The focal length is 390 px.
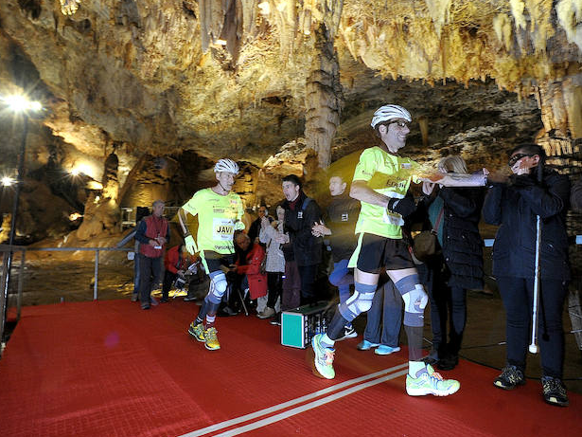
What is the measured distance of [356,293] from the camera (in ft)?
9.96

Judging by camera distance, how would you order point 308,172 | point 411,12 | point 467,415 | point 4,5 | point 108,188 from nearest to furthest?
point 467,415, point 411,12, point 4,5, point 308,172, point 108,188

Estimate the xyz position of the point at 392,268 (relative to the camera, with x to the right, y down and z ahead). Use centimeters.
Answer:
(75, 37, 290)

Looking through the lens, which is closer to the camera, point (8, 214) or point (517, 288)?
point (517, 288)

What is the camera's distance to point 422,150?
47.3 ft

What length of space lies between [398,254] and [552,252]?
114 cm

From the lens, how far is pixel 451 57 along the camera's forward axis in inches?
323

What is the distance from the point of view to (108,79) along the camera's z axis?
40.2ft

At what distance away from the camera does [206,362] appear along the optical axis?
367cm

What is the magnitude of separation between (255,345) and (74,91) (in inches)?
477

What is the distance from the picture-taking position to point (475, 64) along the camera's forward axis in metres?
8.51

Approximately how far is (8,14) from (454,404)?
1298 centimetres

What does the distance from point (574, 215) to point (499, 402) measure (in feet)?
29.9

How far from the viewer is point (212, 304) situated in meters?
4.12

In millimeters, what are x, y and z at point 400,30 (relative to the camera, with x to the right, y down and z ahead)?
(2212, -3784, 7730)

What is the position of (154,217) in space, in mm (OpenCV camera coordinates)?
(-2430, -24, 6908)

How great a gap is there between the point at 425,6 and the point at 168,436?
301 inches

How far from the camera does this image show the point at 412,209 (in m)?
2.89

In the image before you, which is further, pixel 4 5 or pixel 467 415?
pixel 4 5

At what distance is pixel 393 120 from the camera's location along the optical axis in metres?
2.99

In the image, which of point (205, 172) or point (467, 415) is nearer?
point (467, 415)

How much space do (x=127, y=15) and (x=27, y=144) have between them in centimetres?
1528

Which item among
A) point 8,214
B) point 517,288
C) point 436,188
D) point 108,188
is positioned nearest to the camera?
point 517,288
